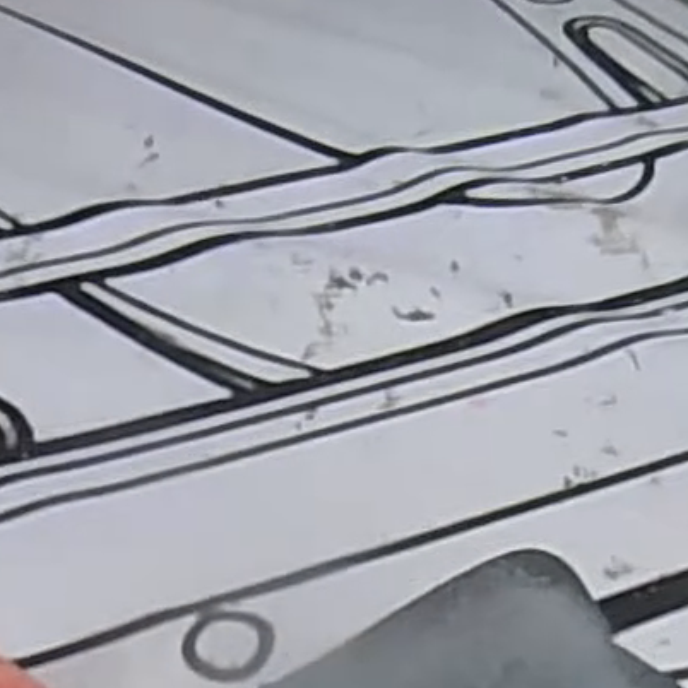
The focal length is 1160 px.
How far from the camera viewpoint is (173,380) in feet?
1.643

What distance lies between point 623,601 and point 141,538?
0.177 metres

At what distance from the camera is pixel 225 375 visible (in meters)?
0.504

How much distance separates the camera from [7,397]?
490mm

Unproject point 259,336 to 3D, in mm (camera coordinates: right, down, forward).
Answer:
(-38, -4, 522)

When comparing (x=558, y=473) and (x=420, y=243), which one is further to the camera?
(x=420, y=243)

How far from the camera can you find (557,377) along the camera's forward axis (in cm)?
50.0

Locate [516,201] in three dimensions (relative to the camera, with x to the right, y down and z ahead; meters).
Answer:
(0.089, -0.074, 0.592)

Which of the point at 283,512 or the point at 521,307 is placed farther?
the point at 521,307

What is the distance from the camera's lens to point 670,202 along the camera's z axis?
59.6 cm

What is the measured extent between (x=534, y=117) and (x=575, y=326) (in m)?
0.184

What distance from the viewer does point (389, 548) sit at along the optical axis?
0.429m

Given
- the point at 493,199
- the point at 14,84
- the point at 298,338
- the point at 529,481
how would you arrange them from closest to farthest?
the point at 529,481 < the point at 298,338 < the point at 493,199 < the point at 14,84

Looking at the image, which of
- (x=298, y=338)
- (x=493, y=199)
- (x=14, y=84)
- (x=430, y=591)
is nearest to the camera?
(x=430, y=591)

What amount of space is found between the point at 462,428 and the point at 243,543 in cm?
10.4

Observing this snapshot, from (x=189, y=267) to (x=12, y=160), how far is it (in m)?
0.139

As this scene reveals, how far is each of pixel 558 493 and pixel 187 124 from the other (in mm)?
323

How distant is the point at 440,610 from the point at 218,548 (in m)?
0.086

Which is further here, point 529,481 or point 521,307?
point 521,307

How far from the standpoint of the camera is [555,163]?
0.629 m

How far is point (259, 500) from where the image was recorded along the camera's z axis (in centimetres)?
45.1

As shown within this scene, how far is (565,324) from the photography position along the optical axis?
0.528m

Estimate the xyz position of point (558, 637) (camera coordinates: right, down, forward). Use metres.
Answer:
(0.073, 0.100, 0.398)
